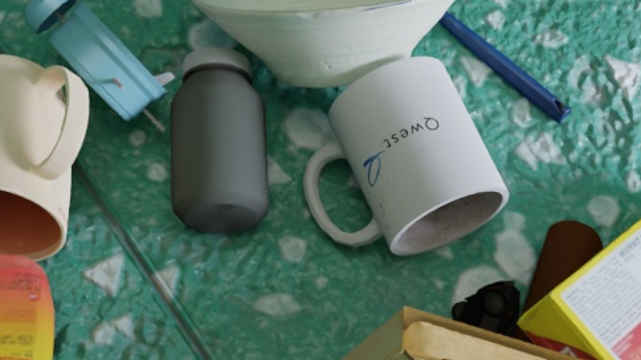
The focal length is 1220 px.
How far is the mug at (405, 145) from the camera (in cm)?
78.0
